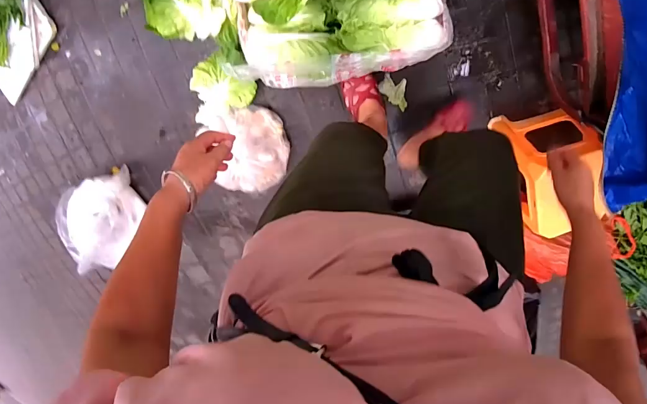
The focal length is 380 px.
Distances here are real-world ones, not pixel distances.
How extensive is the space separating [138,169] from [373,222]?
3.498ft

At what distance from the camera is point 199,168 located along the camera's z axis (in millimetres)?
461

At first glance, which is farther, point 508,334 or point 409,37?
point 409,37

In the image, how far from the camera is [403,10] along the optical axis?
753mm

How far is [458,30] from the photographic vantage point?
900 millimetres

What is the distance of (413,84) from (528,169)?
0.39 metres

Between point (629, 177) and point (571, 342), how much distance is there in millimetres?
438

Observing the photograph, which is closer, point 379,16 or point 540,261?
point 379,16

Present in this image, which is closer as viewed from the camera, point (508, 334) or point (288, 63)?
point (508, 334)

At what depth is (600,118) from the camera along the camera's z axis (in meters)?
0.68

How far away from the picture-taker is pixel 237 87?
1024 mm

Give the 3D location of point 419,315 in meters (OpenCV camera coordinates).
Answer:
(0.066, 0.079, 0.249)

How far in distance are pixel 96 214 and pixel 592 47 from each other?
1.44 m

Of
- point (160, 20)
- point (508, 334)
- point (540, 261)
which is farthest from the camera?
point (540, 261)

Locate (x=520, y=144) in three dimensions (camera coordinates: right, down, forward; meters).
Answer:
(0.517, -0.148, 0.904)

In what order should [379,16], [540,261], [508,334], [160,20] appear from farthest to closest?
[540,261] > [160,20] > [379,16] > [508,334]

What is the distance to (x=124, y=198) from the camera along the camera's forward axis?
1.19m

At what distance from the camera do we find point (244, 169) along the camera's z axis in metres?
1.08

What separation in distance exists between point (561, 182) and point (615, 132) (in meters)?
0.28

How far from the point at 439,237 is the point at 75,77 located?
4.055ft

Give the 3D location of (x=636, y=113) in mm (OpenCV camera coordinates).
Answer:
(598, -165, 534)

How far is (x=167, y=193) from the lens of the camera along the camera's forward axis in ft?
1.42

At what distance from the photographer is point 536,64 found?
36.51 inches
